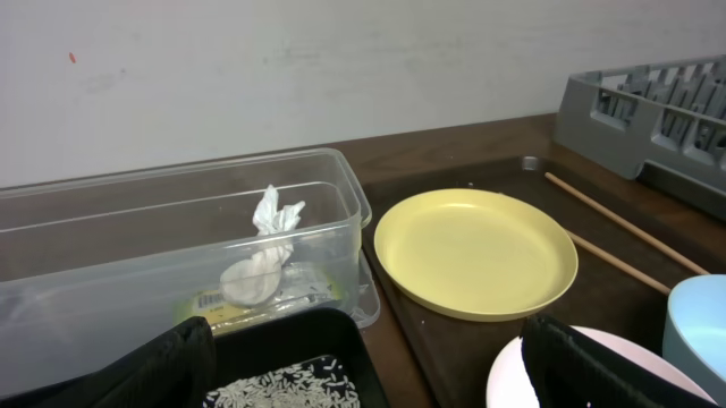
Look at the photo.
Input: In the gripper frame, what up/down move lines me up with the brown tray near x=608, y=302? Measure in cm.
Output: 13.6 cm down
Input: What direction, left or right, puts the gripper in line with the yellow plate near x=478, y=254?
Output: right
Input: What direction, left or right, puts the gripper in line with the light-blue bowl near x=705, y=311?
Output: right
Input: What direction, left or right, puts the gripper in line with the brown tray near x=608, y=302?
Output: right
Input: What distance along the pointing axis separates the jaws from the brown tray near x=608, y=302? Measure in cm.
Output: approx. 16.8 cm
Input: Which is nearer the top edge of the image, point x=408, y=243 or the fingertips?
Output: point x=408, y=243
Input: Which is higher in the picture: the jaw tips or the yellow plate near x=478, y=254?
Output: the yellow plate near x=478, y=254
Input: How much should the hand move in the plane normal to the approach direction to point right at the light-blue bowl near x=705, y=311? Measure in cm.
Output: 24.5 cm right; 11.3 cm down
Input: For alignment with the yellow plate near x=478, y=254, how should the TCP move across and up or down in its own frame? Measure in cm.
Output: 10.9 cm right; 12.9 cm down
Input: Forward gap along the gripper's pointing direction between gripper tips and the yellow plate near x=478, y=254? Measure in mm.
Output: approx. 231 mm
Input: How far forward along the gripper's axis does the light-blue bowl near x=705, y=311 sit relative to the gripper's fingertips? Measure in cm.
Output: approx. 13.3 cm
